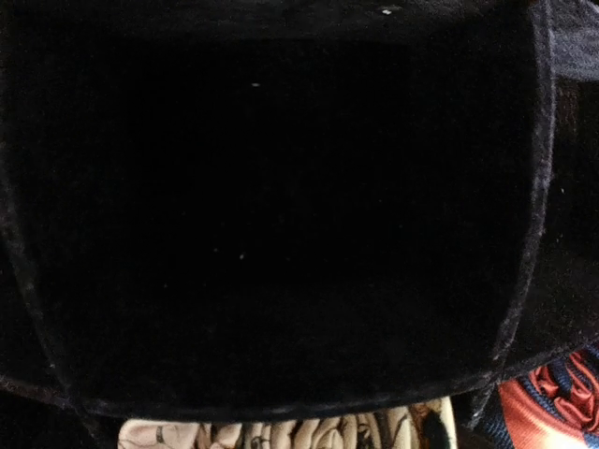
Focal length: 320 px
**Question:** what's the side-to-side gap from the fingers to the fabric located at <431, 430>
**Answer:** right by 3 centimeters

